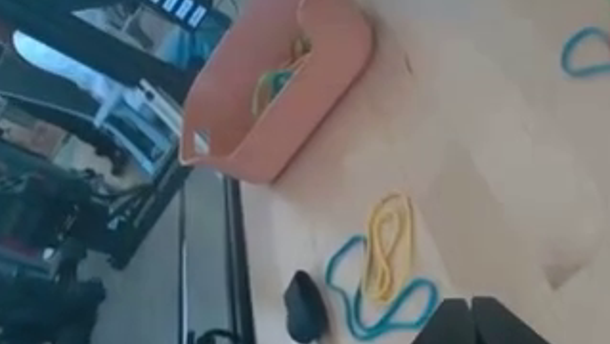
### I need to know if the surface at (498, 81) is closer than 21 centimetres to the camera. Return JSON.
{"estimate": false}

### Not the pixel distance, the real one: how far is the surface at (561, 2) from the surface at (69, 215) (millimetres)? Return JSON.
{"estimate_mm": 730}

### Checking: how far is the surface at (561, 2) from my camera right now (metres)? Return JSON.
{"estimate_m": 0.355}

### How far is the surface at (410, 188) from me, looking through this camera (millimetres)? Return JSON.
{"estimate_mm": 403}

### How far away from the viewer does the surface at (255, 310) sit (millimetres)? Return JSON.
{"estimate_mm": 518}

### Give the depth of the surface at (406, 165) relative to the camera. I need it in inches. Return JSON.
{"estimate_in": 16.5}

